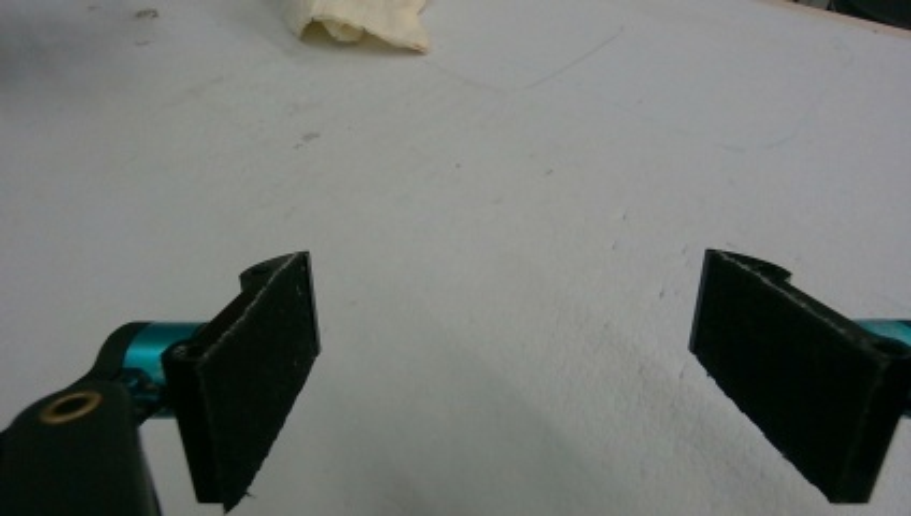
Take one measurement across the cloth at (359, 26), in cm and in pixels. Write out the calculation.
True size ≈ 9.0 cm
Opposite edges: (288, 26), (422, 26)
Size in the image = 422 - 288 = 134 px
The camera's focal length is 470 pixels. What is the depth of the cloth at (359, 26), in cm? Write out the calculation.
Depth = focal length * true size / size in the image = 470 * 9.0 / 134 = 31.6 cm
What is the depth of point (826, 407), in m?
0.068
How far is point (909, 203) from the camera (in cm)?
20.7
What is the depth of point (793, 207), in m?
0.206
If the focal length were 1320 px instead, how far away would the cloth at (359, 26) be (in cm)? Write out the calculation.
Depth = focal length * true size / size in the image = 1320 * 9.0 / 134 = 88.7 cm
